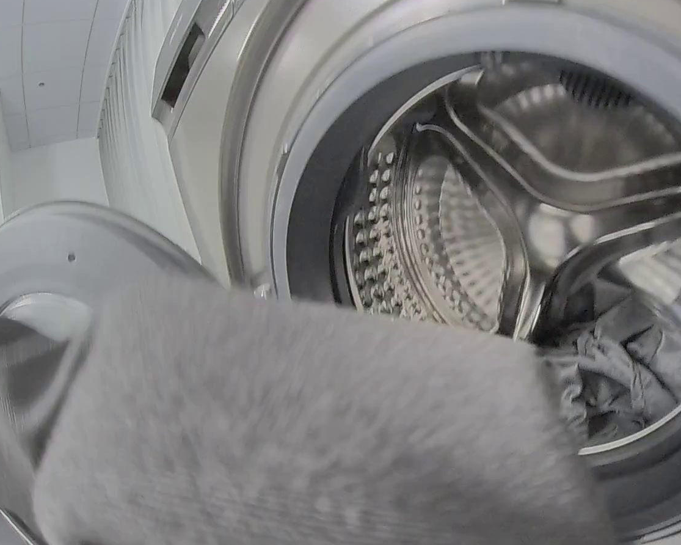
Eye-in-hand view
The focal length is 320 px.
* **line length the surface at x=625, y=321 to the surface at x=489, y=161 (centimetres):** 27.9
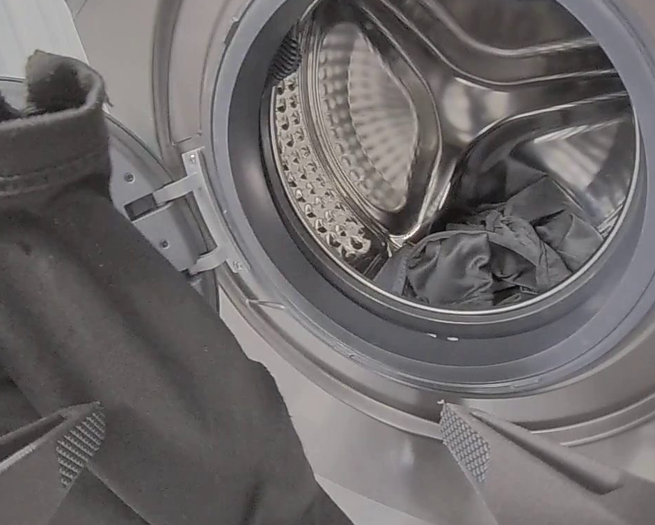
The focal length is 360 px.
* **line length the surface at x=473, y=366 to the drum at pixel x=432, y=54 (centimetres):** 36.0
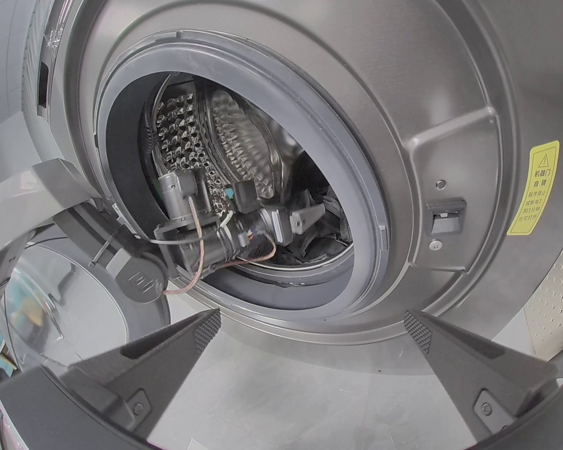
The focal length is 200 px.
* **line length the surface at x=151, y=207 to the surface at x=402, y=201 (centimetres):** 31.9
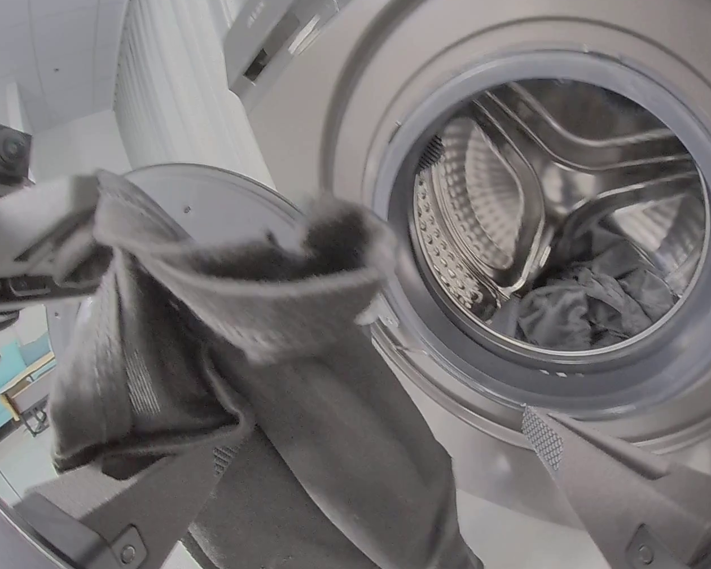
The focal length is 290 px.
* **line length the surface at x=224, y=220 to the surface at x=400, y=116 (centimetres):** 20.3
